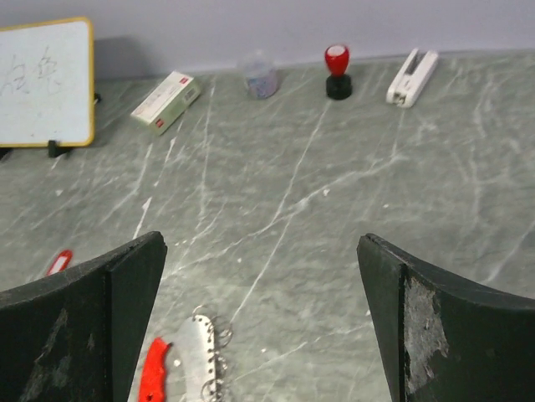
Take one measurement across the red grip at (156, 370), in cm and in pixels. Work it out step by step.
Real size ≈ 2.6 cm
Opposite edges: (143, 369), (166, 371)
Size in pixels = √((166 − 143)² + (371 − 369)²) = 23 px
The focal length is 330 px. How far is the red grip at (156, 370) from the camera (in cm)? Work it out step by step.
Distance = focal length × real size / size in pixels = 330 × 2.6 / 23 = 37.3 cm
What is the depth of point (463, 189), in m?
0.392
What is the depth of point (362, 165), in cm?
44.0
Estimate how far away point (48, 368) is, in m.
0.073
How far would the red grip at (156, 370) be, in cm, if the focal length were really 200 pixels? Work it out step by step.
Distance = focal length × real size / size in pixels = 200 × 2.6 / 23 = 22.6 cm
